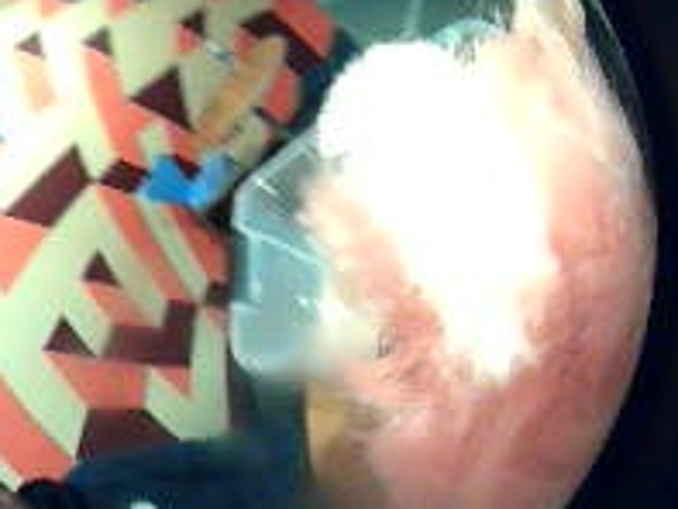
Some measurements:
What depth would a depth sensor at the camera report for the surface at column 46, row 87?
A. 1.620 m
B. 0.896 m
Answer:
B
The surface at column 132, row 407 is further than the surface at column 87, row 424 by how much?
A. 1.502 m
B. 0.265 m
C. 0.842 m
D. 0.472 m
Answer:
B
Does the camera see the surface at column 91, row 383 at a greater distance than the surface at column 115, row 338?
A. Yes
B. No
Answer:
B
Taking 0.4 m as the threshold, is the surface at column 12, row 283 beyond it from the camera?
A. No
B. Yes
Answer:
B
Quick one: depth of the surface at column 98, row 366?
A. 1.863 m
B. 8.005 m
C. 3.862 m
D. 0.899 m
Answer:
D
